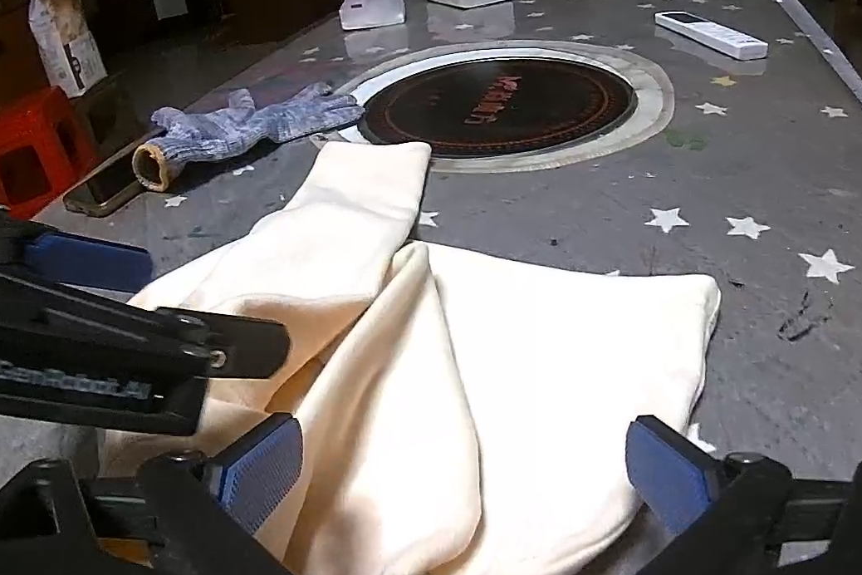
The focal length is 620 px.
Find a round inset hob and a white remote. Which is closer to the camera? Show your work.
Round inset hob: at (506, 105), depth ≈ 50.1 cm
White remote: at (709, 33), depth ≈ 57.8 cm
Comparison: 50.1 < 57.8
Closer to the camera: round inset hob
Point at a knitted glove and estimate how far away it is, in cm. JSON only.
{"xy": [220, 135], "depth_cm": 47.0}
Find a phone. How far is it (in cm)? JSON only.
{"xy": [114, 184], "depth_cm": 44.5}
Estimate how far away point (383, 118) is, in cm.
50.6
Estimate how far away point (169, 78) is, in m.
3.206
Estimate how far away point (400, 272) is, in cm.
26.4
